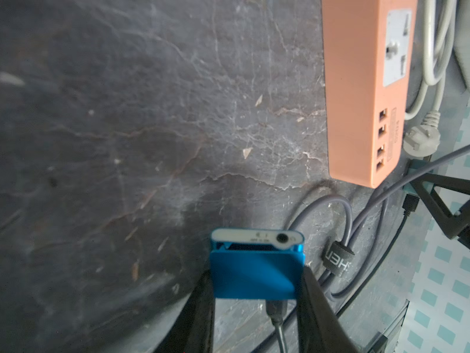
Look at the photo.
**Question:** How far is it, along the gripper's heading, from the fingertips to the orange power strip at (367, 28)?
**Answer:** 5.6 centimeters.

**Question:** Which way is the orange power strip at (367, 28) from the gripper, left or right?
**Answer:** Right.

**Question:** Sideways, where's the black connector at (412, 200) compared to the fingertips?
**Answer:** Right: 22.5 centimeters.

**Question:** How far in front of the end effector tip, along its axis, is the black connector at (412, 200)?
**Answer:** 16.8 centimeters.

